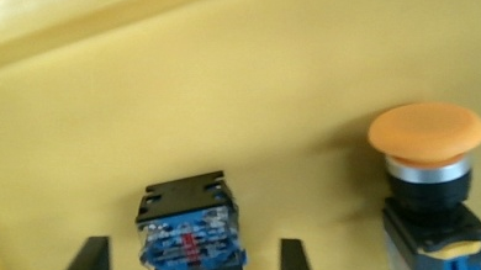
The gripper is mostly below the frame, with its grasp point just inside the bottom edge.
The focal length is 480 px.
Say the move that gets the fingers lined up with the yellow tray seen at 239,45. Use centimeters.
To aim the arm at the yellow tray, jog it 1.5 centimeters right and 7.5 centimeters up.
hmm, the yellow-capped button seen at 426,135... left of my hand or right?
The yellow-capped button seen at 426,135 lies to the gripper's right.
What distance is the yellow-capped button seen at 426,135 from the camera at? Use centimeters.
The yellow-capped button seen at 426,135 is at a depth of 16.9 centimeters.
Estimate how much forward motion is left before the fingertips come level with the yellow tray. Use centimeters.
Counting only the direction the gripper points, the yellow tray is ahead of the jaw tips by 2.5 centimeters.
